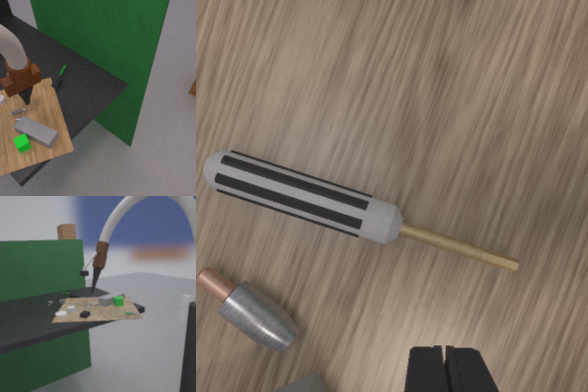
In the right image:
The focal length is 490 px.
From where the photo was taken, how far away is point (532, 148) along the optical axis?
0.451ft

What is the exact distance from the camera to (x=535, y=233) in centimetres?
13.8

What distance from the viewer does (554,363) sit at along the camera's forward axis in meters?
0.14

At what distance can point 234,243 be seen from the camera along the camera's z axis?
0.14m

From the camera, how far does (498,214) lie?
0.14m

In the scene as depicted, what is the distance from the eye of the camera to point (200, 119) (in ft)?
0.46

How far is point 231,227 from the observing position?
14.0cm

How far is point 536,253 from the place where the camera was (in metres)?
0.14

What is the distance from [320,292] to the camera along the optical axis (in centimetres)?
14.0
